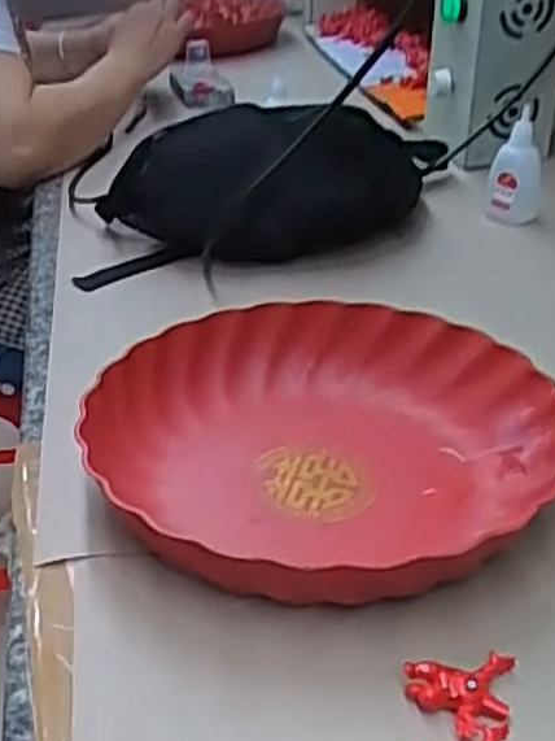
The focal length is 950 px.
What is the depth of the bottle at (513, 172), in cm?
80.4
